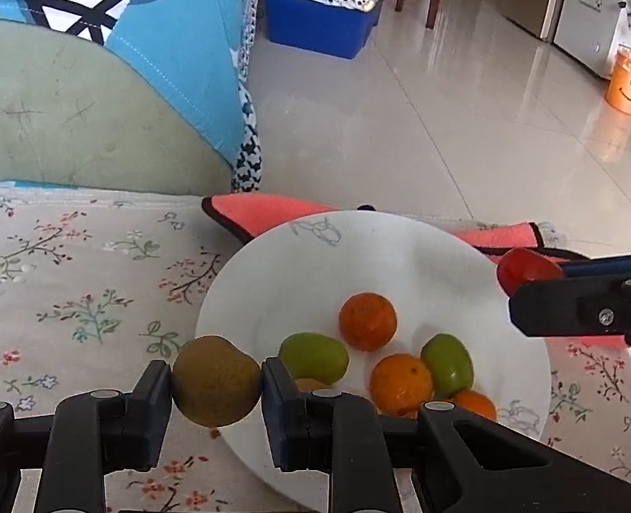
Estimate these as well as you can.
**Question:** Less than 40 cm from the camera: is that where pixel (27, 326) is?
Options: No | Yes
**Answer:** Yes

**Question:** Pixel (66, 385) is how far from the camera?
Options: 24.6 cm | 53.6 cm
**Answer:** 24.6 cm

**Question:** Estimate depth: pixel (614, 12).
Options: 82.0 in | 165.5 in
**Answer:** 82.0 in

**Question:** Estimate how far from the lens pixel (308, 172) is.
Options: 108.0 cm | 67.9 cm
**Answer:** 108.0 cm

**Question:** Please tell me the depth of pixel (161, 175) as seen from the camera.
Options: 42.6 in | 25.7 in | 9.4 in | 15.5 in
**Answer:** 15.5 in

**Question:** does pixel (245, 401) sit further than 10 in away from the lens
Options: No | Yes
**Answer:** No

